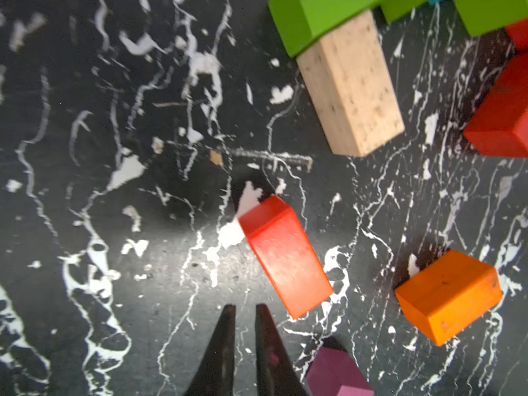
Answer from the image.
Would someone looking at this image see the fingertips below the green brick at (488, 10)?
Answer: yes
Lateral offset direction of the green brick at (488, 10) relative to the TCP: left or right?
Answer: right
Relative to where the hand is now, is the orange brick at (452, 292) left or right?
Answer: right
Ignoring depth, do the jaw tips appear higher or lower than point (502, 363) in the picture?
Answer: higher
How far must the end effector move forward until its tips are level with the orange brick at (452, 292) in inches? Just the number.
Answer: 1.8
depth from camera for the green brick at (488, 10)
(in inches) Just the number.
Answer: 5.3
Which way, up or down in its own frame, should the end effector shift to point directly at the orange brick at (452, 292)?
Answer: down
